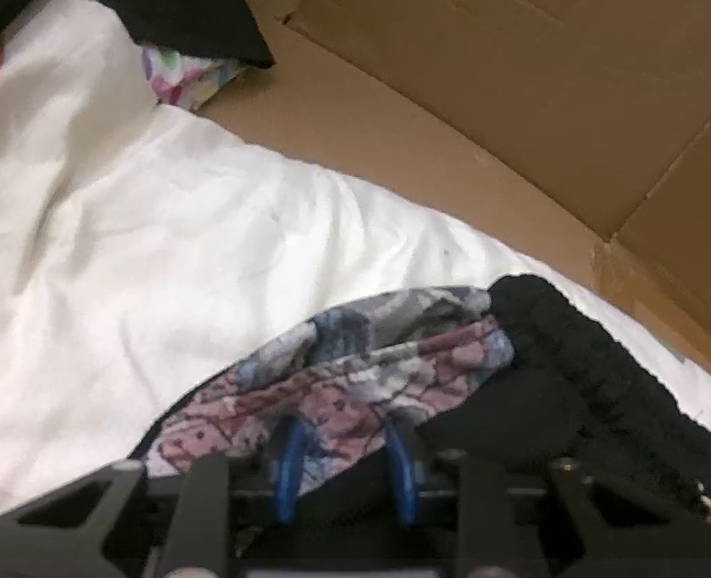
In this picture, how far from the camera is the point at (142, 232)? Tell me briefly.
Looks like 6.6 inches.
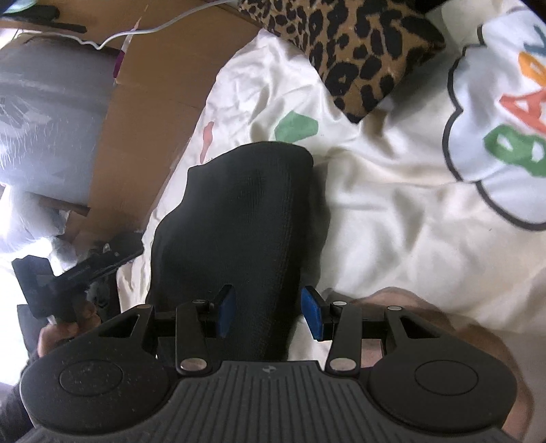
In this picture, how far from the camera is the point at (327, 102)? Tell me briefly.
Looks like 6.7 inches.
